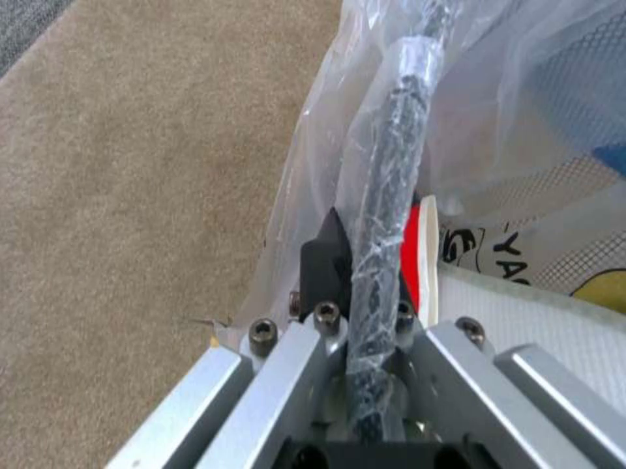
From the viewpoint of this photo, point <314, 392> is 4 in away.
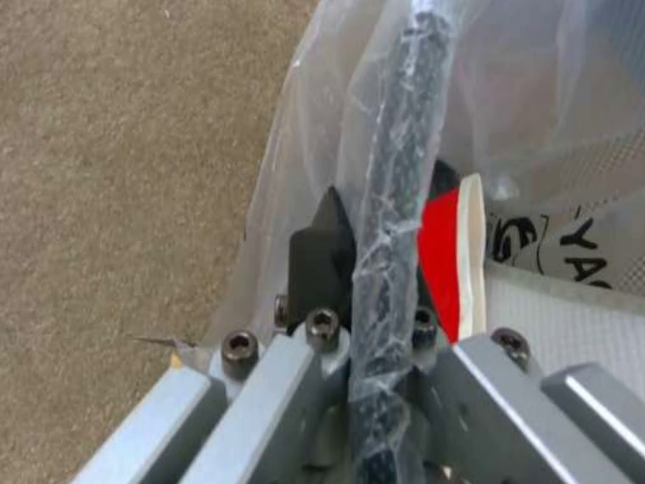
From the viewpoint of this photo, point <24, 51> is 12 in away.
